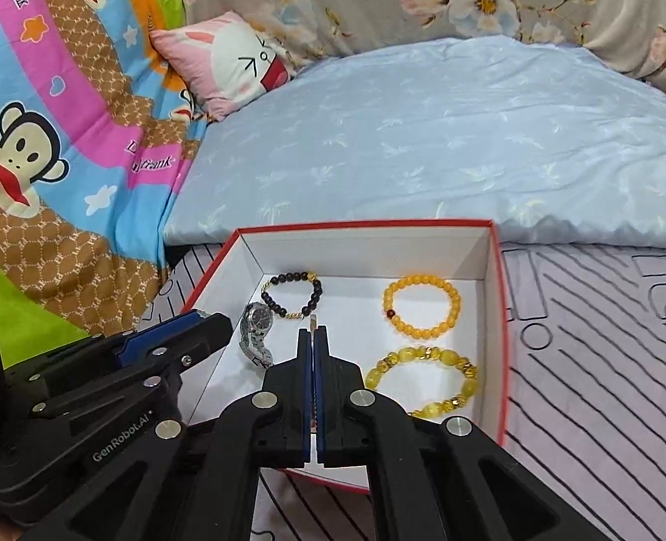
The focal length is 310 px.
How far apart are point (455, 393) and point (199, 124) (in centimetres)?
77.0

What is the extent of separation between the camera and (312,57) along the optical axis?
85.5 centimetres

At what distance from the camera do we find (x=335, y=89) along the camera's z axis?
62.2cm

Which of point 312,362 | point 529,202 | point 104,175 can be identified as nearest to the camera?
point 312,362

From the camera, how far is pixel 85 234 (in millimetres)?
346

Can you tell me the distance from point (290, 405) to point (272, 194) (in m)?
0.314

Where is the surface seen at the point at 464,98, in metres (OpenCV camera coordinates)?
(0.236, -0.297, 0.444)

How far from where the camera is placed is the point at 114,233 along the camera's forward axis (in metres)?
0.385

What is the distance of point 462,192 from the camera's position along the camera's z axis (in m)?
0.275

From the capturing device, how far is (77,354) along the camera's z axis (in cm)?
11.6

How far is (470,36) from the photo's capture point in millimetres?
670

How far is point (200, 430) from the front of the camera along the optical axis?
0.226 ft

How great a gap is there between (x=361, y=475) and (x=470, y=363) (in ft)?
0.351

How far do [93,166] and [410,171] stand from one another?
0.525m

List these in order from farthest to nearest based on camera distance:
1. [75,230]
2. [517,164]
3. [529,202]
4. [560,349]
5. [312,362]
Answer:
[75,230] → [517,164] → [529,202] → [560,349] → [312,362]

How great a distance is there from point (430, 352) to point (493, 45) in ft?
2.947

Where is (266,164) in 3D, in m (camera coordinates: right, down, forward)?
(-0.096, -0.155, 0.425)

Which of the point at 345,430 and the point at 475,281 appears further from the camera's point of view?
the point at 475,281

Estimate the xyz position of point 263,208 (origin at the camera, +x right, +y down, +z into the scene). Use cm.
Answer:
(-8.0, -7.2, 34.6)

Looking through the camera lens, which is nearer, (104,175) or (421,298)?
(421,298)

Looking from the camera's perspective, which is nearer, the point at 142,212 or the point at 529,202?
the point at 529,202

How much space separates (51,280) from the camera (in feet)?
0.938

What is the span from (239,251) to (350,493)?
231 mm
